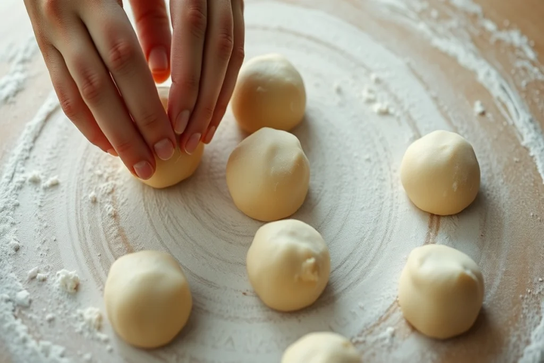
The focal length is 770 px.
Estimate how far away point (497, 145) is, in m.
0.421
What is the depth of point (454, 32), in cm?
47.5
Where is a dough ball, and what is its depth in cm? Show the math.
Pixel: (176, 161)
Opposite edges: (168, 87), (174, 184)
Span in the image = sqrt((174 - 168)**2 + (184 - 87)**2) = 97 px
True span ~ 4.9 cm
Distance = focal length * true span / span in the image = 770 * 4.9 / 97 = 38.9 cm
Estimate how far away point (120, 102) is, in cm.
34.6
